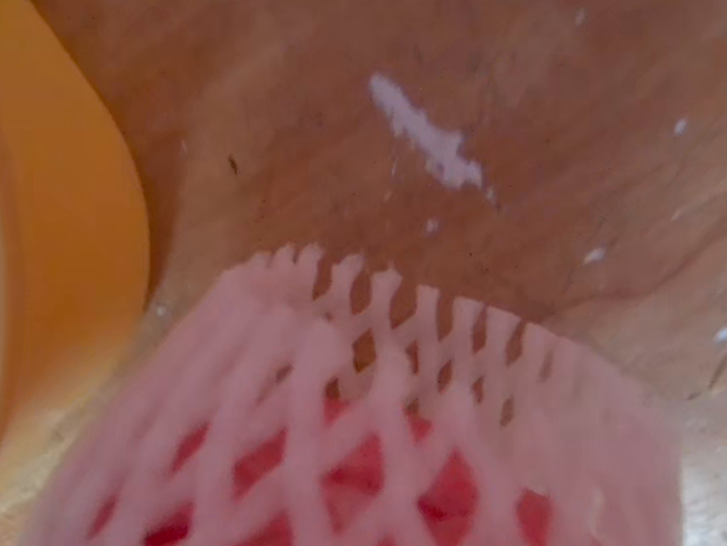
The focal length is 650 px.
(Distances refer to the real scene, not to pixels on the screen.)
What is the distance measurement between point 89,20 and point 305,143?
0.054 m

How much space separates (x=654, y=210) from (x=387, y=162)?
5.1 centimetres

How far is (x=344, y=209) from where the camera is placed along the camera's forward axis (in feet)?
0.451

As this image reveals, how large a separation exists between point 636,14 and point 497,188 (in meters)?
0.037

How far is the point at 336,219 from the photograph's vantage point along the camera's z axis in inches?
5.43

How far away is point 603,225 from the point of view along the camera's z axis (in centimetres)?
13.0

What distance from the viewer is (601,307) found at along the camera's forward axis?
0.131m

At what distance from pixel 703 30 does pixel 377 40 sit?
0.059 meters

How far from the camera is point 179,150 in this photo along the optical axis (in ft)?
0.466

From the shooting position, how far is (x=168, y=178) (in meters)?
0.143

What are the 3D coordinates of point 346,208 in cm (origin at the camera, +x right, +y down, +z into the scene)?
(-0.4, -1.2, 13.7)

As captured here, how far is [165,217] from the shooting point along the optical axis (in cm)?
14.3

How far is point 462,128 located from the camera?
0.133m

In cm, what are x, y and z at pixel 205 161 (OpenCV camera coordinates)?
(-3.5, -2.2, 14.2)

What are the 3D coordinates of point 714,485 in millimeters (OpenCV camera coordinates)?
(69, 40, 129)

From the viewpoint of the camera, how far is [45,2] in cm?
14.5

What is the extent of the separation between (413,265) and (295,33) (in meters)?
0.050

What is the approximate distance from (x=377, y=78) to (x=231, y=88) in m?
0.031
